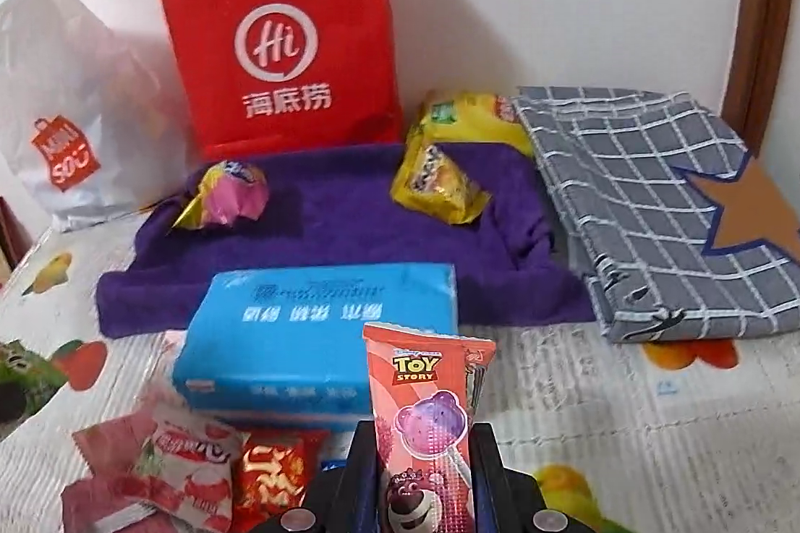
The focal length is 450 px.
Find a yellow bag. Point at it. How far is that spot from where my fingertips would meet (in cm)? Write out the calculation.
Where the fingertips would meet: pixel (428, 445), depth ≈ 12.9 cm
Yellow bag: pixel (429, 184), depth ≈ 36.1 cm
Ahead = object depth - fingertip depth = 36.1 - 12.9 = 23.2 cm
Right of the fingertips ≈ 0.3 cm
Down from the fingertips ≈ -15.2 cm
Straight-line distance = √(ahead² + right² + down²) = √(23.2² + 0.3² + (-15.2)²) = 27.7 cm
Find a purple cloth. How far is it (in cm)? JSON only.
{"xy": [333, 210], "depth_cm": 40.1}
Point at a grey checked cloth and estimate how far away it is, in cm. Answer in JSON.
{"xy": [610, 148], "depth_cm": 40.9}
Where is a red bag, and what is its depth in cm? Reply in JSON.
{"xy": [280, 24], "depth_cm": 33.9}
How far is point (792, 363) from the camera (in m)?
0.26
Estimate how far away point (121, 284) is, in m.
0.29
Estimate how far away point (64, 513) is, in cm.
16.8
